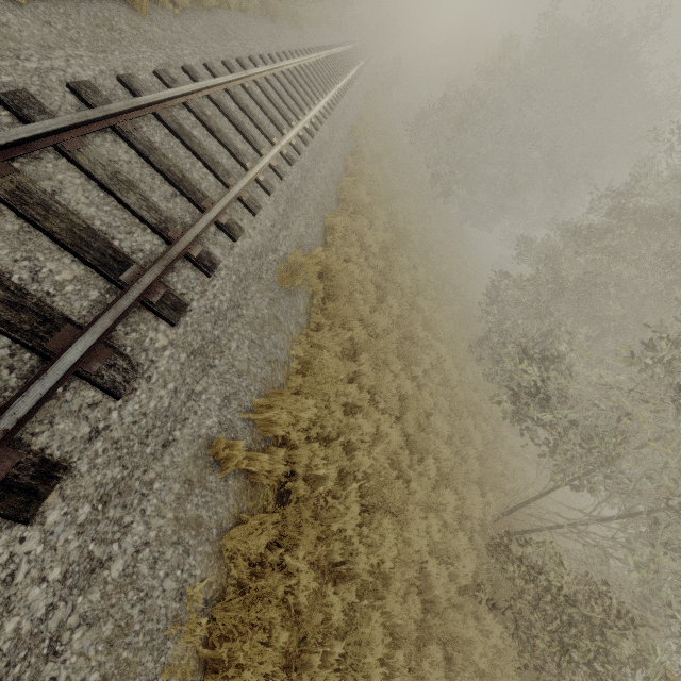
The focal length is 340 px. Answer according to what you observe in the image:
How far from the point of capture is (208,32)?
824cm

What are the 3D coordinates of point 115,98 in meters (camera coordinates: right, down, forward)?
(-3.00, -3.23, 4.54)

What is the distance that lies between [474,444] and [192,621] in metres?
9.27

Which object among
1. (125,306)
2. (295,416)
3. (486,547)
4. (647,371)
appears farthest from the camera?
(647,371)

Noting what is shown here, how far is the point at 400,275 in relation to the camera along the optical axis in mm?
11586

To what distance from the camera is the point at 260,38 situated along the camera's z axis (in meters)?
11.3

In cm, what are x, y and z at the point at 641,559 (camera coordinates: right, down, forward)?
(595, 433, 674)

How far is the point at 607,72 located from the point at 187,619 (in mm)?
28111

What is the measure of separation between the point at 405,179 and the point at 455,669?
23525 millimetres

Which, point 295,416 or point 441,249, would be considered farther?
point 441,249

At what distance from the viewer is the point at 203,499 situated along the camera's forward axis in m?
3.23

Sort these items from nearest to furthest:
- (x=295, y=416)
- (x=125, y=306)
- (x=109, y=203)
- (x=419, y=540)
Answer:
(x=125, y=306)
(x=109, y=203)
(x=295, y=416)
(x=419, y=540)

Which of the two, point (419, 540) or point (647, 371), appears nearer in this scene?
point (419, 540)

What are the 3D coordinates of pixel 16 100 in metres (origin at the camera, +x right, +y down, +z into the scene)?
(-3.20, -2.37, 3.37)

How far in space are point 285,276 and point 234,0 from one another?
11887mm

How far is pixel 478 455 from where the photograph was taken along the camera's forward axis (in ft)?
33.3

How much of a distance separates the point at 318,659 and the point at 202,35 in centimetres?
1174

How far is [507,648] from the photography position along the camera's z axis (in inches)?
242

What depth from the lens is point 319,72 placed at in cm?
1546

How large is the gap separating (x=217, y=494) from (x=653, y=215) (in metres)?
15.3

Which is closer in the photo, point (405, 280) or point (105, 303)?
point (105, 303)

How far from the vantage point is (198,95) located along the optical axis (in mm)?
6082

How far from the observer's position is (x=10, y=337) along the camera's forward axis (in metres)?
2.51
